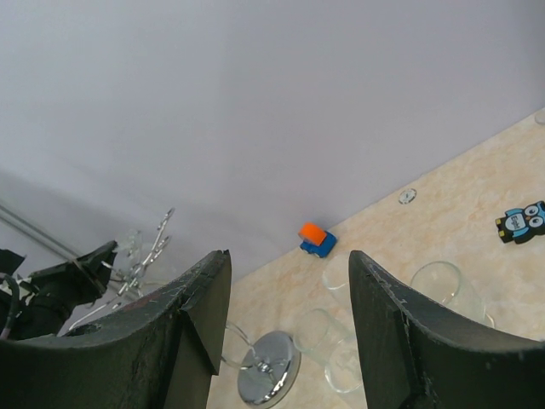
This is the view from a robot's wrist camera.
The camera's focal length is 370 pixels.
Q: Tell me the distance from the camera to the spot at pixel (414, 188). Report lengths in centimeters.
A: approximately 75.8 cm
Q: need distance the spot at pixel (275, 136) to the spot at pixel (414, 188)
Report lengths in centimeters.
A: approximately 31.1 cm
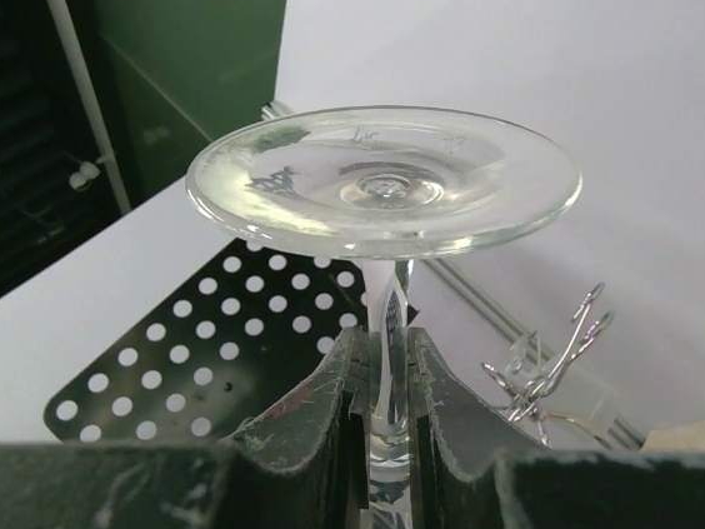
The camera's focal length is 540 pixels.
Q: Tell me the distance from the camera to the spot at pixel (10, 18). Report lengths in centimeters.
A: approximately 177.7 cm
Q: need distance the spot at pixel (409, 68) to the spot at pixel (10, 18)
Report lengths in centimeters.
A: approximately 158.6 cm
